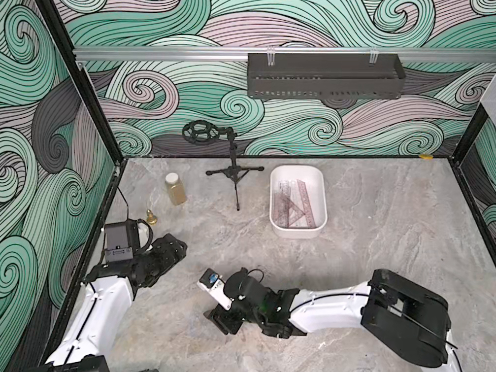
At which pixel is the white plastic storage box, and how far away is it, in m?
(298, 196), 1.124 m
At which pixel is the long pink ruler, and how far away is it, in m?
(308, 209), 1.086 m
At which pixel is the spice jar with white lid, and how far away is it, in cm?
(178, 194), 108.5 cm
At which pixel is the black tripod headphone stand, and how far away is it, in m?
(204, 132), 0.943 m
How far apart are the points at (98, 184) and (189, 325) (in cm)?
57.6
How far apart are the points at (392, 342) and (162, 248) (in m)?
0.500
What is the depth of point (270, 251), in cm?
100.7
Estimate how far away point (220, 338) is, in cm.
85.0
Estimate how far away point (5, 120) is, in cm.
75.6
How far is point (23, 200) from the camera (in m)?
0.812
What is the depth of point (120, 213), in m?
1.090
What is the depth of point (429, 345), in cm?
48.8
